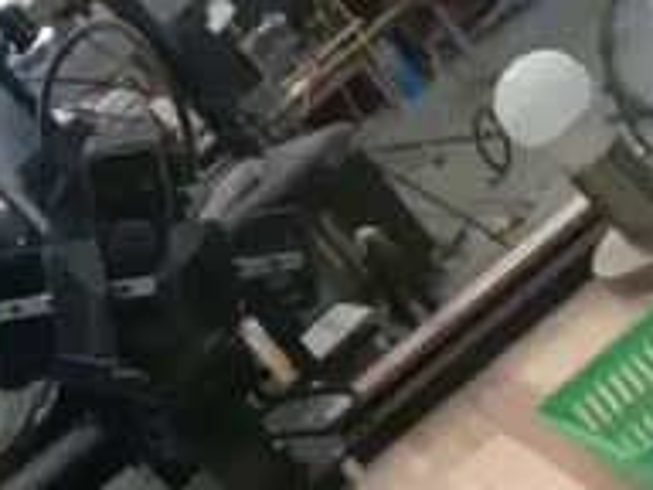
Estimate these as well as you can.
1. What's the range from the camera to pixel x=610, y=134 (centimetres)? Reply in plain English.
Looks like 70.5 cm.
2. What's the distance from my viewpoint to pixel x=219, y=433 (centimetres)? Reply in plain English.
Maybe 75.0 cm.
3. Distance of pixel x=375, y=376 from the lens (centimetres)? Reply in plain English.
83.5 cm.
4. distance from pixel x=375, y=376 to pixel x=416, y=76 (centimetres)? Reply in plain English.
Just about 329.6 cm.
